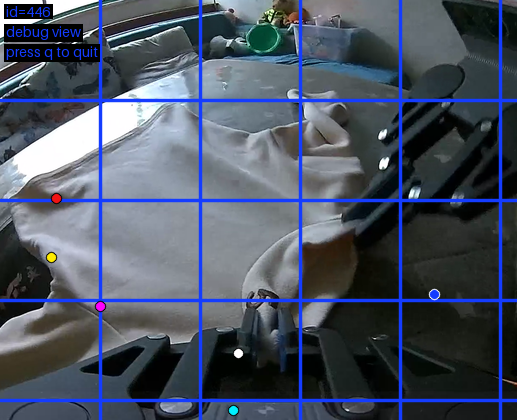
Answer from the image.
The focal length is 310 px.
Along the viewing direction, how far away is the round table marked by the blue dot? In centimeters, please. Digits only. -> 18.9
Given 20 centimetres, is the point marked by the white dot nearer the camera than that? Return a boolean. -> True
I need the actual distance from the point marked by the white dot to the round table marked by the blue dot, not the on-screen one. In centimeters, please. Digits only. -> 16.1
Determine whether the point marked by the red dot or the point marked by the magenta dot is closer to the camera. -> point marked by the magenta dot
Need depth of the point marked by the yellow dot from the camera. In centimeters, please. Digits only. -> 21.8
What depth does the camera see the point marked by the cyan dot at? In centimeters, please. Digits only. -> 5.8
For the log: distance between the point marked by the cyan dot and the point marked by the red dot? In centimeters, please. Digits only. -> 32.2
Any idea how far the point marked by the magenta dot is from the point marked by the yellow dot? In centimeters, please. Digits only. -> 9.1
